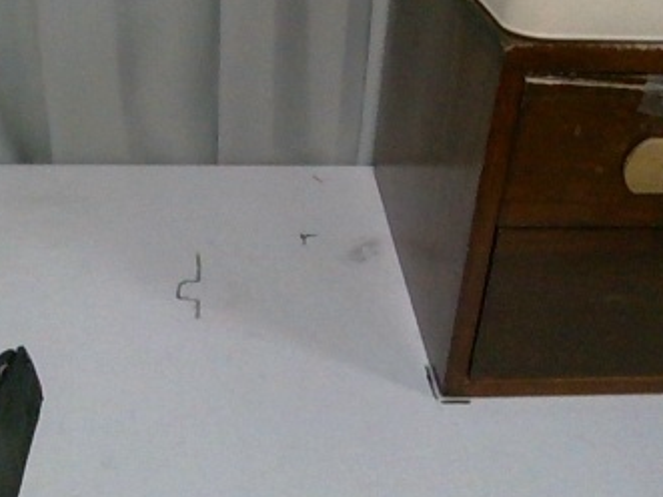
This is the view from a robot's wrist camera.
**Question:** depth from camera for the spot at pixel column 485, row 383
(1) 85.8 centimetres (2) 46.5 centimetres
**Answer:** 2

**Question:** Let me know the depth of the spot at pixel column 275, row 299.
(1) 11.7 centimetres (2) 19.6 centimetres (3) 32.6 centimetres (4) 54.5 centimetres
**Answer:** 4

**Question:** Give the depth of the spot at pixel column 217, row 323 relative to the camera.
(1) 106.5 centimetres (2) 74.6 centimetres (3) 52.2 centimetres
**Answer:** 3

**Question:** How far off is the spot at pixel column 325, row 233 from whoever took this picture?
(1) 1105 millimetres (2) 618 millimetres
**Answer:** 2

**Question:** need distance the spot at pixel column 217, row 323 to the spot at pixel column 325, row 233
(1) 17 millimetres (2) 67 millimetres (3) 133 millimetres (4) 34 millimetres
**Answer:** 3

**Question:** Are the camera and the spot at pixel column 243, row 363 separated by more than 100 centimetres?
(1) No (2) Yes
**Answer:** 1

